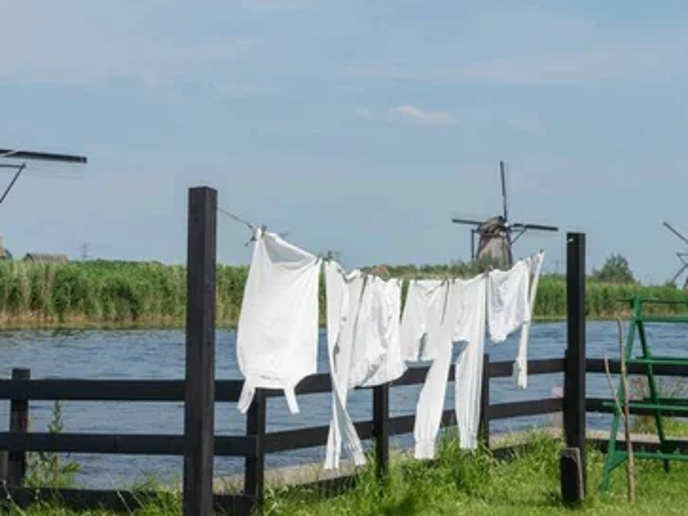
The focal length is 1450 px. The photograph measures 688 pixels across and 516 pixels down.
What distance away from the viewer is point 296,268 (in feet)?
28.1

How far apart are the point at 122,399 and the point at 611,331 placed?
50570mm

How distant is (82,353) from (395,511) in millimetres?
27334

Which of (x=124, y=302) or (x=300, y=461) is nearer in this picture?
(x=300, y=461)

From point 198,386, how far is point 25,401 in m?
3.94

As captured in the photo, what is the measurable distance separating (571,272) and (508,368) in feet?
5.03

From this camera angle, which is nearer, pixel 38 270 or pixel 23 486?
pixel 23 486

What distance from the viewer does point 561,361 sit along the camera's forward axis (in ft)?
45.3

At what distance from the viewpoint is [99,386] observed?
10.7 meters

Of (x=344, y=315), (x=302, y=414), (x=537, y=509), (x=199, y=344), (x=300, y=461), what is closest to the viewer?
(x=199, y=344)

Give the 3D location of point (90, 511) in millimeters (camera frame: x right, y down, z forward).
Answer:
(-1880, 1873, 10708)

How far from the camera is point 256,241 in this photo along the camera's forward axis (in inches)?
328

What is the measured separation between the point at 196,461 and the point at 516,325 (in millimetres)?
5400

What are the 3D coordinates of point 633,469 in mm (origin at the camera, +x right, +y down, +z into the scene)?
(2562, 1867, 12818)

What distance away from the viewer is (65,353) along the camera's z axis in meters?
37.0

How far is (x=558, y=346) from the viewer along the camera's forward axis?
43.0 metres

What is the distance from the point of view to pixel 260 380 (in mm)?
8490

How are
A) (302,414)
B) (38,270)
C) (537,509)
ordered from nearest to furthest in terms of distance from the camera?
(537,509) < (302,414) < (38,270)

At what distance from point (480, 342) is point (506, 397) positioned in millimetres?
15625

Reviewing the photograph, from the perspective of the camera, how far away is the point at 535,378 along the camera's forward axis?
3191cm

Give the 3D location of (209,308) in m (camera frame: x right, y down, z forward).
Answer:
(-0.71, 0.27, 7.67)

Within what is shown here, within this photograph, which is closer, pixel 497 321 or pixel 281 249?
pixel 281 249

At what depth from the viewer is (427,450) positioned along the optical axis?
10882mm
